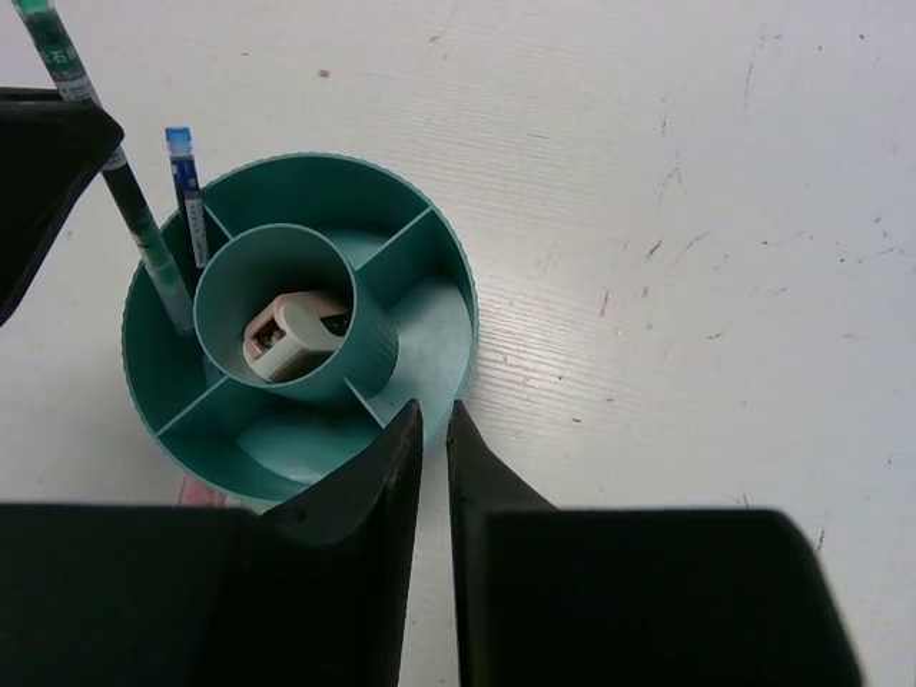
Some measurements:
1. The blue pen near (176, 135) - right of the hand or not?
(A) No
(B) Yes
A
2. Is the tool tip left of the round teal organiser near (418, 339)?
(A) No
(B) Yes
A
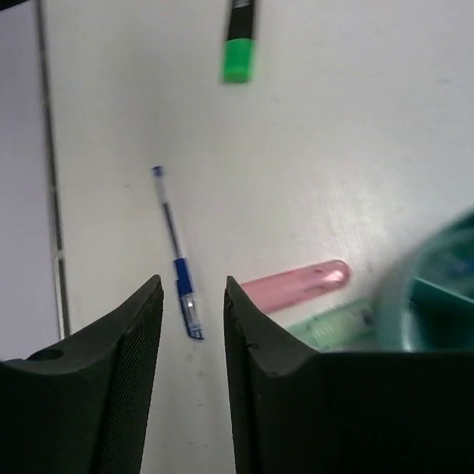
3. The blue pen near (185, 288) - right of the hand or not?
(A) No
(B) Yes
A
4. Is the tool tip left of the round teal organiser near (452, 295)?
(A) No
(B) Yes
B
